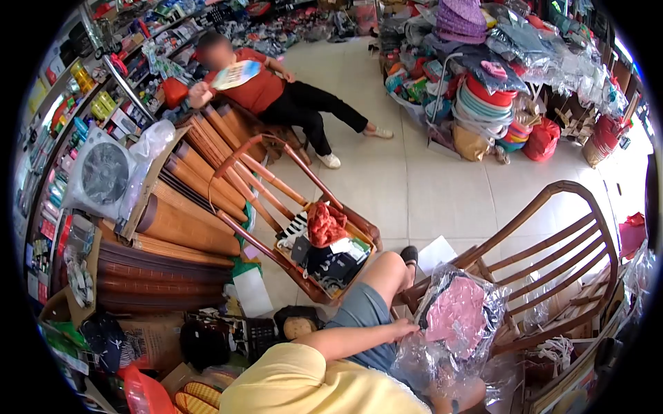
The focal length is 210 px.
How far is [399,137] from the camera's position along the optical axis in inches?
56.68

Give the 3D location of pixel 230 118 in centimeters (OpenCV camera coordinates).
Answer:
(-69.1, -53.7, 118.4)

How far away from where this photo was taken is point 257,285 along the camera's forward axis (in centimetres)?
108.3

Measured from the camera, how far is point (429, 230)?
111.5cm

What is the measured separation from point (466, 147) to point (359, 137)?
77.5 centimetres

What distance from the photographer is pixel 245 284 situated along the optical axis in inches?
43.30

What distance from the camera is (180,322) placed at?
72.3cm

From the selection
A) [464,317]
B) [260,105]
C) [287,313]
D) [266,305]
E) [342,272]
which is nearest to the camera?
[464,317]

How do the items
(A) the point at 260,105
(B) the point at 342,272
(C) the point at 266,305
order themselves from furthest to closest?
(A) the point at 260,105
(C) the point at 266,305
(B) the point at 342,272

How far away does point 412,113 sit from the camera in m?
1.362

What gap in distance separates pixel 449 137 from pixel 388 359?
1.310 m

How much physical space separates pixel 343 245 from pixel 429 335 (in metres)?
0.430

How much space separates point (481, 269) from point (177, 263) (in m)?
1.325

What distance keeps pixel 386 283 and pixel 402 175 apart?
2.861 ft

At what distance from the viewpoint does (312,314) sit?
0.928 meters

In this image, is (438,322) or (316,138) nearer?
(438,322)

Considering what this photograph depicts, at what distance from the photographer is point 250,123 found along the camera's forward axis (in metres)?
1.240

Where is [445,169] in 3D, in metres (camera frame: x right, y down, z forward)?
(0.710, -0.204, 1.245)

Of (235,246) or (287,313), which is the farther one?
(235,246)

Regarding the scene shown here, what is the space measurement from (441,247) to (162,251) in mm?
1434

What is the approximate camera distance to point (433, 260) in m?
0.994

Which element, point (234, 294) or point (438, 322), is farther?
point (234, 294)

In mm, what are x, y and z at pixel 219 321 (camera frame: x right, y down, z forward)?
(-549, 563, 757)
